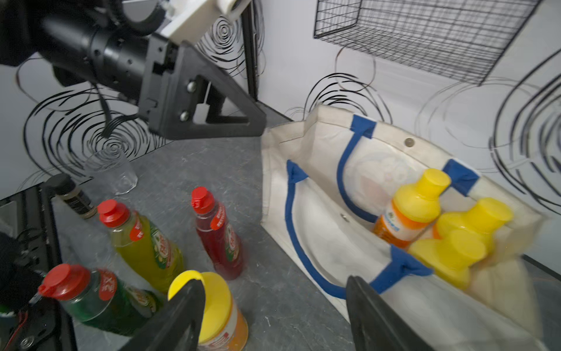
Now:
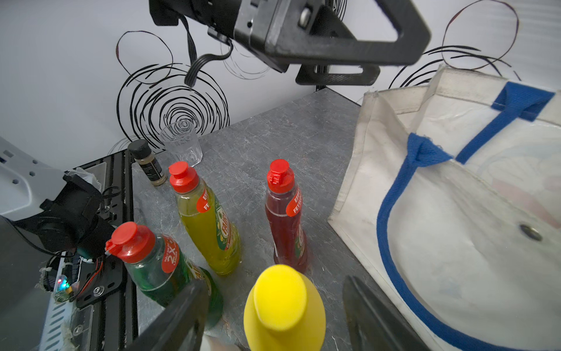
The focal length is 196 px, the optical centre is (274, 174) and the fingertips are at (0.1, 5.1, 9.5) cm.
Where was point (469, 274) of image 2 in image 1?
[342, 246]
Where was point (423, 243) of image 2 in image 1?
[317, 230]
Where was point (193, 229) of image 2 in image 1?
[130, 257]
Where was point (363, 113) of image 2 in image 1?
[263, 143]
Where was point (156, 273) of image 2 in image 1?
[94, 303]
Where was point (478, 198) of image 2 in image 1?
[325, 200]
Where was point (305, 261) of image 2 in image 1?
[241, 261]
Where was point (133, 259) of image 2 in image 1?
[69, 295]
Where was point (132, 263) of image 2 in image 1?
[69, 299]
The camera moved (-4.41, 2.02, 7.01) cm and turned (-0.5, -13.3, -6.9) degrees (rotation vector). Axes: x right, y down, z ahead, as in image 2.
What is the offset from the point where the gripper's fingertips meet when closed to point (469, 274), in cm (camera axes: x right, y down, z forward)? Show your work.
Same point in image 1: (342, 246)
Lens distortion: small
Without the rotation = (342, 246) rotated by (0.5, 13.3, 6.9) degrees = (387, 263)
Parallax in x = 387 - 469 = -82 px
Pixels from centre = 387 - 274 = 113 px
Depth = (focal length * move right - pixels from centre * move ahead) / parallax = (196 * (-4.41) - 113 * 7.01) / (-82) = (-864.36 - 792.13) / (-82) = -1656.49 / (-82) = 20.2 cm
Right of the camera: about 20.2 cm
Down from the camera: about 9.6 cm
From the fingertips = (right, down, depth) - fingertips = (20.2, 9.6, 20.2) - (0.1, 5.1, 9.5) = (20.1, 4.5, 10.7) cm
Between the fingers? no
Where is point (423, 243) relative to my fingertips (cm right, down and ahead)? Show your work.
Same point in image 1: (317, 230)
Lens distortion: small
Without the rotation = (317, 230) rotated by (0.5, 13.3, 6.9) degrees = (360, 240)
Parallax in x = 360 - 423 = -63 px
Pixels from centre = 360 - 274 = 86 px
Depth = (focal length * move right - pixels from centre * move ahead) / parallax = (196 * (-4.41) - 86 * 7.01) / (-63) = (-864.36 - 602.86) / (-63) = -1467.22 / (-63) = 23.3 cm
Right of the camera: about 17.7 cm
Down from the camera: about 7.6 cm
From the fingertips = (right, down, depth) - fingertips = (17.7, 7.6, 23.3) - (0.1, 5.1, 9.5) = (17.6, 2.5, 13.8) cm
Between the fingers? no
